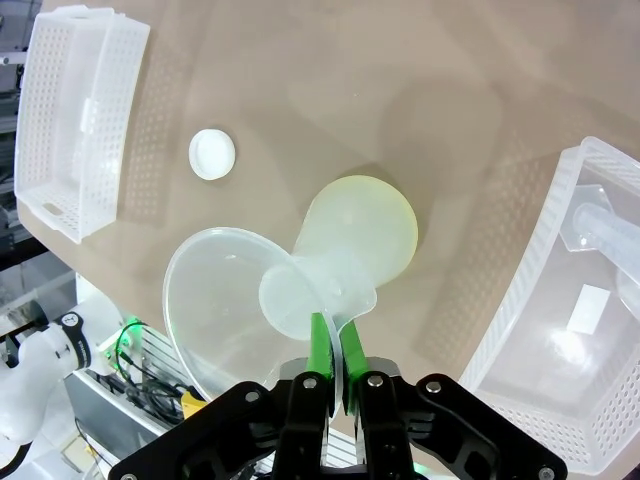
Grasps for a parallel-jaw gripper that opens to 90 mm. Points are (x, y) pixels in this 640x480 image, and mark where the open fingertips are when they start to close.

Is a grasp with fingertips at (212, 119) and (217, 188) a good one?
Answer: Yes

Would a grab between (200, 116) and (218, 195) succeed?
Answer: Yes

